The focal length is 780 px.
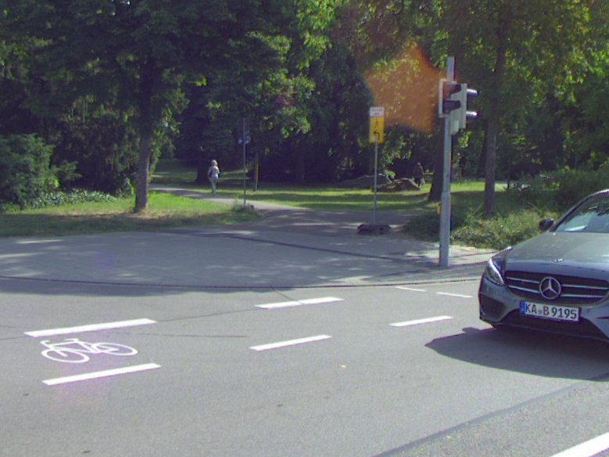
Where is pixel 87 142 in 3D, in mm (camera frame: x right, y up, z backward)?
(-7962, 3017, -27439)

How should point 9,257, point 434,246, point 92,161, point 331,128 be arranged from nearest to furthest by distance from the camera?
point 9,257 < point 434,246 < point 92,161 < point 331,128

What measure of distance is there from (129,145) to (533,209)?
15102 mm

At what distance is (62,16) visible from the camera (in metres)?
20.4

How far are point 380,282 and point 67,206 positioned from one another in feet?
45.9

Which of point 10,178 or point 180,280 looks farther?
point 10,178

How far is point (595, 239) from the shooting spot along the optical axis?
7640 millimetres

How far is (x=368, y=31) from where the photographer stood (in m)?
25.9

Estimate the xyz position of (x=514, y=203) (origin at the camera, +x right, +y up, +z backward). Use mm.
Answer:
(5317, 662, -21065)

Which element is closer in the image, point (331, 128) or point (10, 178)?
point (10, 178)

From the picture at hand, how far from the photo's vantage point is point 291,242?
1600 centimetres

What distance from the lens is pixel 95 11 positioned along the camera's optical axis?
1825 centimetres

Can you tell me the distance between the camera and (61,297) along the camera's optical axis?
9074mm

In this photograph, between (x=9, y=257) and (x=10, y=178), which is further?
(x=10, y=178)

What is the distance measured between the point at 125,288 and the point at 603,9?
42.3 feet

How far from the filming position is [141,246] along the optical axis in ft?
47.4

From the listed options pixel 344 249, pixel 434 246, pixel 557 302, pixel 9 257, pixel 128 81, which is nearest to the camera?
pixel 557 302

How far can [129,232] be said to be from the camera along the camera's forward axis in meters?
17.4

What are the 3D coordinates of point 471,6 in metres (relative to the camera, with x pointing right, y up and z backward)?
(3.98, 5.19, -19.30)

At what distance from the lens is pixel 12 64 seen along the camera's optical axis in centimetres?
2413

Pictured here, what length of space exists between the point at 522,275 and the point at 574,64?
14.1 meters

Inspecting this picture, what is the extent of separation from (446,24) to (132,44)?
7748 millimetres

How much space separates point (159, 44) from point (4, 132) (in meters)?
11.7
